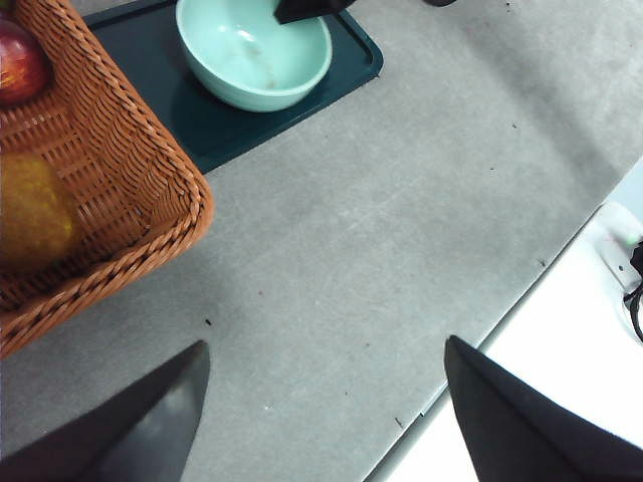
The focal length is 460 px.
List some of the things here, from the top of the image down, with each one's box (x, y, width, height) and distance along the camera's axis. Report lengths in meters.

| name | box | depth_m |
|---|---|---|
| brown wicker basket | [0, 0, 214, 357] | 0.322 |
| mint green bowl | [176, 0, 157, 111] | 0.414 |
| dark teal tray | [85, 0, 298, 173] | 0.390 |
| red apple | [0, 19, 52, 88] | 0.288 |
| yellow brown fruit | [0, 154, 81, 118] | 0.266 |

